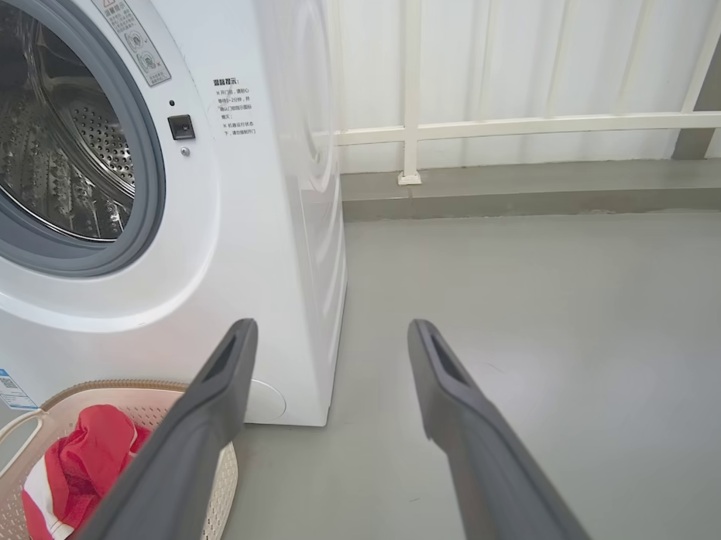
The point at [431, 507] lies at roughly 49.3 cm from the camera.
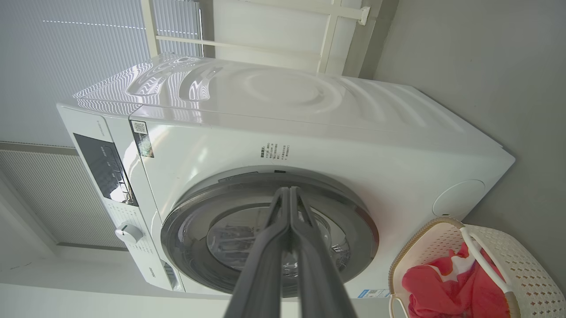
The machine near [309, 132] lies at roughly 36.5 cm from the camera.
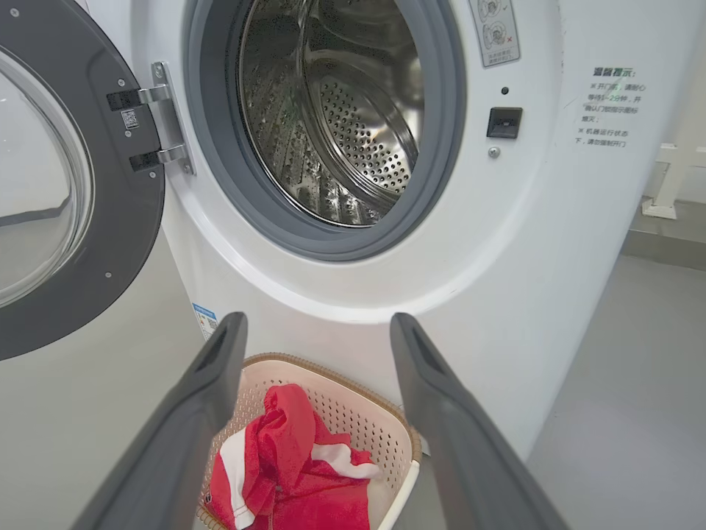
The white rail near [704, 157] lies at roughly 93.6 cm from the camera.
